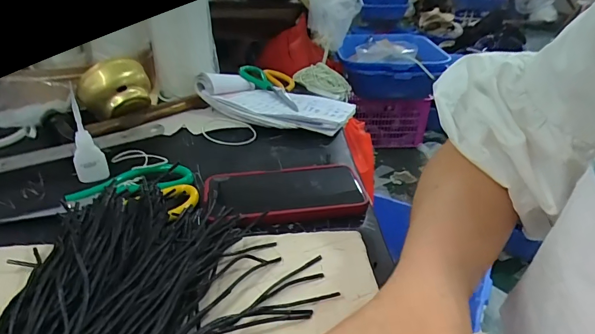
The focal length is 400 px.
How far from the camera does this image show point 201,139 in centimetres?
54.3

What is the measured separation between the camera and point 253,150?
526mm

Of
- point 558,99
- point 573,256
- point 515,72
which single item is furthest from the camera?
point 515,72

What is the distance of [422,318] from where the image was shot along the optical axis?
15.5 centimetres

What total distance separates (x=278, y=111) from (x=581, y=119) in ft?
1.357

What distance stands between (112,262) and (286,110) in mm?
386

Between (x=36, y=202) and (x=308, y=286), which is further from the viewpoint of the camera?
(x=36, y=202)

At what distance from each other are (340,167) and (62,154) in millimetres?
324

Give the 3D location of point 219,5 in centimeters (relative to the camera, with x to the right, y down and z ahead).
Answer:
(-34.5, -71.0, 174.3)

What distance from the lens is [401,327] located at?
15.1 cm

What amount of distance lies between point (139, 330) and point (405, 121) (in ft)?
7.684

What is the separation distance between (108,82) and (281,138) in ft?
0.817

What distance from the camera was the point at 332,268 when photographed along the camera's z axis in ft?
1.000

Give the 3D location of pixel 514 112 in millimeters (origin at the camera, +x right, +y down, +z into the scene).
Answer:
(147, -37, 269)

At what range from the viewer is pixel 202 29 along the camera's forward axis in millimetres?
641

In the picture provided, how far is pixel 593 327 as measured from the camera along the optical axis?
0.195m

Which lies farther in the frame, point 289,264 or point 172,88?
point 172,88

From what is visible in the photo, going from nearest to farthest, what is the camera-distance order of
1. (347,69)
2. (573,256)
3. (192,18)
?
1. (573,256)
2. (192,18)
3. (347,69)

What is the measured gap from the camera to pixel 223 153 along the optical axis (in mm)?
520

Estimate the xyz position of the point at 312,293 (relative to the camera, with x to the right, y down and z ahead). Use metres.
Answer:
(0.011, 0.089, 0.280)

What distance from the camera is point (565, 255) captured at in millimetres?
209

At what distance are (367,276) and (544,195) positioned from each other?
0.132 meters

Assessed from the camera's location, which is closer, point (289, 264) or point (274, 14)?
point (289, 264)
